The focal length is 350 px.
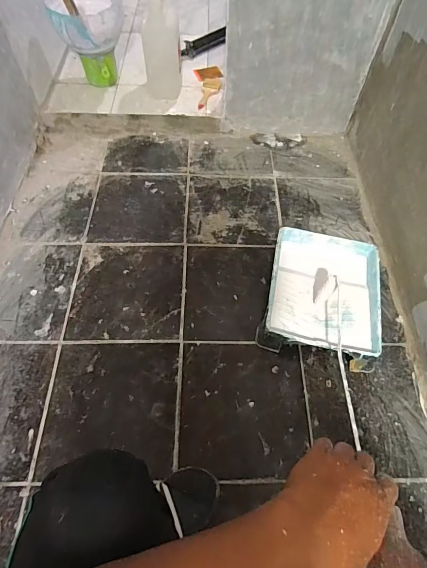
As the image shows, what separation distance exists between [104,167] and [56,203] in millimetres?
210

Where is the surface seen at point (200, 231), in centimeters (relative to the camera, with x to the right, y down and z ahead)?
(-4.0, -16.8, 110.1)

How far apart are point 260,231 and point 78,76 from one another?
100.3 centimetres

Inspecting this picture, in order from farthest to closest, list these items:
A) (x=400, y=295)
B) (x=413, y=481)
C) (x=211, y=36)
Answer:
1. (x=211, y=36)
2. (x=400, y=295)
3. (x=413, y=481)

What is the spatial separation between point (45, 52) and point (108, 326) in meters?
1.08

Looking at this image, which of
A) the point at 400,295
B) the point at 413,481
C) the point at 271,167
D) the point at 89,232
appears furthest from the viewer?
the point at 271,167

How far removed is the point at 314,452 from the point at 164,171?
107.8cm

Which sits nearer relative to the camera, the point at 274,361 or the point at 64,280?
the point at 274,361

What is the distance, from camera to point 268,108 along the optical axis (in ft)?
4.05

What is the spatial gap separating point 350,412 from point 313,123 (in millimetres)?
1069

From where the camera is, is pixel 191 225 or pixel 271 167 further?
pixel 271 167

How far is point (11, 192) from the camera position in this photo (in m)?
1.13

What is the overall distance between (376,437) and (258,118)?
108.3 cm

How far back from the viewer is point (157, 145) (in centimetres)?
131.0

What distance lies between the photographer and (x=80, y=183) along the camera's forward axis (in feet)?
3.92

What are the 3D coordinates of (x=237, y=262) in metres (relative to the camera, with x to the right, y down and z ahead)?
(0.071, -0.066, 1.051)

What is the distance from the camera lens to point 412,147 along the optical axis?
0.91 metres

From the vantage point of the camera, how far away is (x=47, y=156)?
1261 millimetres

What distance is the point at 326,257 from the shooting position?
102.6 centimetres

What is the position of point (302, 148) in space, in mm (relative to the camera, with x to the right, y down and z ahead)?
(339, -517, 1312)

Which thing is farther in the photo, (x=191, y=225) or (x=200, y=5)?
(x=200, y=5)

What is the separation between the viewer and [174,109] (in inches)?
50.92

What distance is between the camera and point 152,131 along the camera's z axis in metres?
1.32
